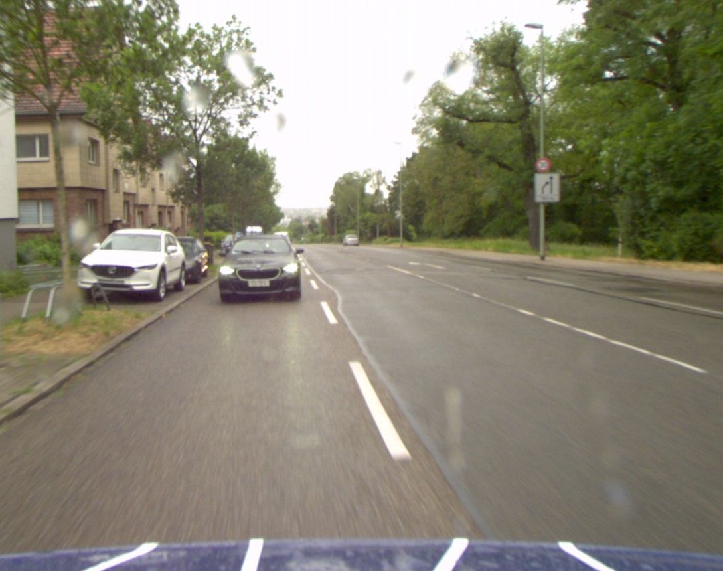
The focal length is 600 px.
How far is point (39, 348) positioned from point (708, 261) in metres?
22.7

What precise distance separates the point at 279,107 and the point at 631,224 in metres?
15.5

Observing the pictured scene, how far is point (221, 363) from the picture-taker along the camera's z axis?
7.66 m

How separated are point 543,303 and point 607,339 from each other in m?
4.05

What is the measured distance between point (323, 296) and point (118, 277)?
502 cm

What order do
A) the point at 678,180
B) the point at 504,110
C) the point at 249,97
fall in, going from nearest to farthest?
1. the point at 249,97
2. the point at 678,180
3. the point at 504,110

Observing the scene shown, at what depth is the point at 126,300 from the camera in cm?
1426

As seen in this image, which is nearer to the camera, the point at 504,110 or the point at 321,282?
the point at 321,282

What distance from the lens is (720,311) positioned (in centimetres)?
1294

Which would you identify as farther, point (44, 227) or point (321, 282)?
point (44, 227)

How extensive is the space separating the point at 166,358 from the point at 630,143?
23495 mm

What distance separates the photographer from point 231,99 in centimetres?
2129

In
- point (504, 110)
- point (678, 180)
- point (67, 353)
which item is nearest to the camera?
point (67, 353)

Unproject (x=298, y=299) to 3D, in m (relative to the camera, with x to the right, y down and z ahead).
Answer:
(-1.65, 0.32, 14.82)

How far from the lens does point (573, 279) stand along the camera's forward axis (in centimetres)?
2032

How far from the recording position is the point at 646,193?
27.1 m

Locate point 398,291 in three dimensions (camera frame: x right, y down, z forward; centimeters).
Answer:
(80, 13, 1603)

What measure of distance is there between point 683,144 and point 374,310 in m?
17.8

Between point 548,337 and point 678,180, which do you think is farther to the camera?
point 678,180

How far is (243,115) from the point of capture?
874 inches

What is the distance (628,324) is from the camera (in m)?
10.9

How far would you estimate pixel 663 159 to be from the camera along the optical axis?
24.1 metres

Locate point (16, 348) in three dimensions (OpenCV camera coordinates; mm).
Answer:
(-4746, 881, 7699)
